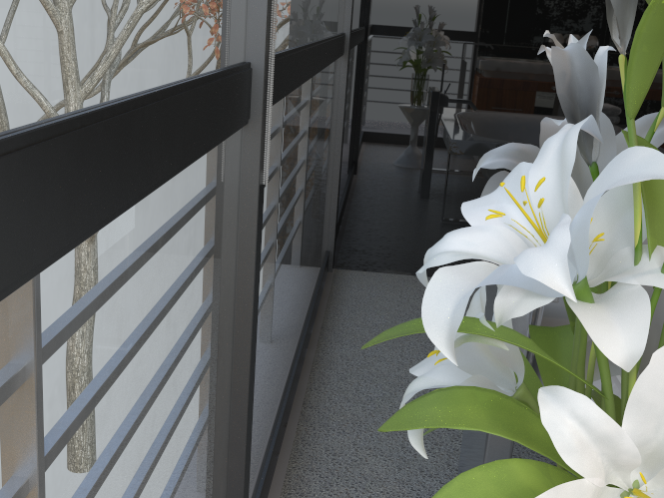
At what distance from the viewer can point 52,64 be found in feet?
5.67

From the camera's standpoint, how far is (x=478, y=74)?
155 inches

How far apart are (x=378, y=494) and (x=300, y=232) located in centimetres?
153

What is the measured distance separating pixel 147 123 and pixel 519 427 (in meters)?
0.42

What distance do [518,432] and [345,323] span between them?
2.74 metres

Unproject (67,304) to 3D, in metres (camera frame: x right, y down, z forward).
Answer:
(-0.50, 0.11, 1.66)

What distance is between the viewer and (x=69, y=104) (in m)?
7.93

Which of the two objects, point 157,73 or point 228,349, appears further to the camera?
point 228,349

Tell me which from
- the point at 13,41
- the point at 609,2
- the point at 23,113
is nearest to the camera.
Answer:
the point at 609,2

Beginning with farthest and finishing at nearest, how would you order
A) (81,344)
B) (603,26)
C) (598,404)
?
(81,344), (603,26), (598,404)

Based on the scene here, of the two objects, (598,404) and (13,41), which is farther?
(13,41)

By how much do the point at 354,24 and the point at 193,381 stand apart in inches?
83.2

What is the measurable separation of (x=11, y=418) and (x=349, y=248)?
5.55ft

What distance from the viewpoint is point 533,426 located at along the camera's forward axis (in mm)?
738

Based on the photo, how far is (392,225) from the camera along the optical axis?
4.13 metres

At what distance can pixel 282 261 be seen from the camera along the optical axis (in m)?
2.97

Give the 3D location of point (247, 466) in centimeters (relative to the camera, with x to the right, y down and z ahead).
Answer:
(-15, 39, 155)

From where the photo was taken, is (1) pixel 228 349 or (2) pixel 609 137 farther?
(1) pixel 228 349

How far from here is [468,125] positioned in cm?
399

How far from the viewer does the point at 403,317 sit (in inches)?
141

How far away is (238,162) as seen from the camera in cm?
225

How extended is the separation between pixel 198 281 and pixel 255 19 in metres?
0.41

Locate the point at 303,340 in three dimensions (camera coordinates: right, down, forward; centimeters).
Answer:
(-10, 31, 296)
